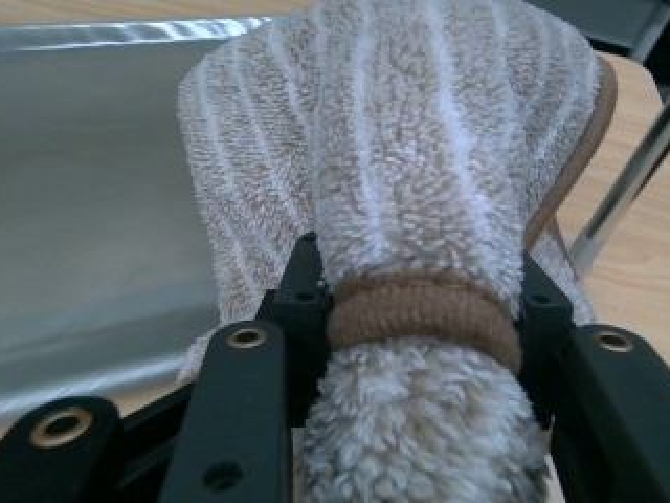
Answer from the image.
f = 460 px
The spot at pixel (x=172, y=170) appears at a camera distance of 9.2 inches.
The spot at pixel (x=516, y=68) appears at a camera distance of 4.1 inches.
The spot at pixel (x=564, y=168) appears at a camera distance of 4.3 inches.
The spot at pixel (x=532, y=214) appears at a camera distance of 4.1 inches.
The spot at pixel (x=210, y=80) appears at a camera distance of 5.0 inches.
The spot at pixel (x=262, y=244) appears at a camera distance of 4.3 inches.
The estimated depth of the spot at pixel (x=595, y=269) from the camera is 8.2 inches.
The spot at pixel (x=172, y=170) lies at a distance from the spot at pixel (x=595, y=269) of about 8.4 inches.
